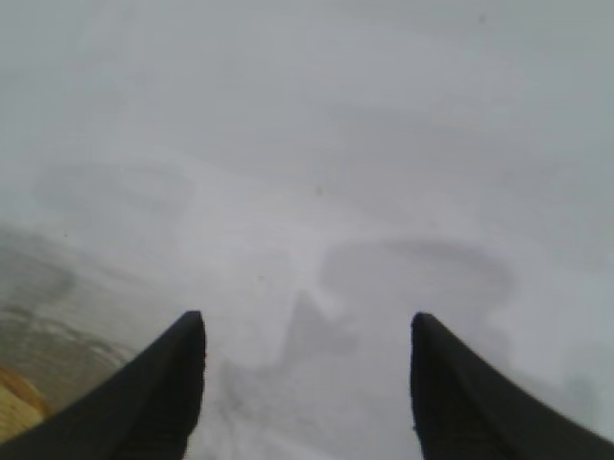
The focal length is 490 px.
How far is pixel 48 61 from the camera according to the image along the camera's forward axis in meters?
0.31

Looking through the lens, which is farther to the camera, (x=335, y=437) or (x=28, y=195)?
(x=28, y=195)

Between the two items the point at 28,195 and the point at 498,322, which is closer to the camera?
the point at 498,322

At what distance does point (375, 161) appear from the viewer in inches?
9.73

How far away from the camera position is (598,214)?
8.70 inches

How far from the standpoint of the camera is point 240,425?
230 millimetres

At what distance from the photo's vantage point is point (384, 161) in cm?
24.6

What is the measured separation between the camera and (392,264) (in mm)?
233

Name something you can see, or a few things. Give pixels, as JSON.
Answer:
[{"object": "basket", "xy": [14, 406]}]

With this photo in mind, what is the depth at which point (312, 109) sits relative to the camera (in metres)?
0.26

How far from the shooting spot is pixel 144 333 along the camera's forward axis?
250 millimetres

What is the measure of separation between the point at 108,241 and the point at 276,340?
10.8cm

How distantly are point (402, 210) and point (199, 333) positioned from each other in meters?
0.15

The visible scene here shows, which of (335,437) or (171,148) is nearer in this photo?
(335,437)

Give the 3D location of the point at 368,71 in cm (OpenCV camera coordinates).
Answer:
(3.1, -7.9, 26.1)

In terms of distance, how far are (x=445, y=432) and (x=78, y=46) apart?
307 millimetres

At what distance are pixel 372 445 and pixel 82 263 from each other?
6.89 inches

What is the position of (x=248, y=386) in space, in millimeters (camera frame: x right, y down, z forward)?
(-29, 79, 233)
